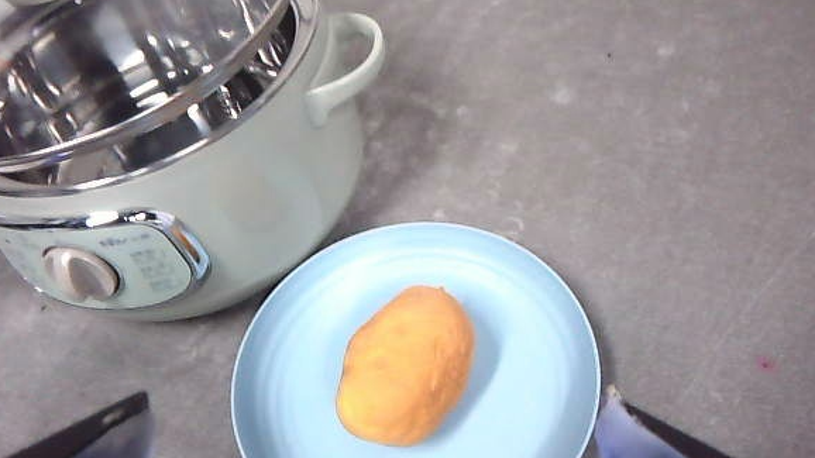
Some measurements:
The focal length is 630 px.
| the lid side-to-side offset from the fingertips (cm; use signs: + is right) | -23.4 |
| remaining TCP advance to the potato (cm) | 16.1 |
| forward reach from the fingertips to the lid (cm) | 34.1 |
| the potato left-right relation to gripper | right |
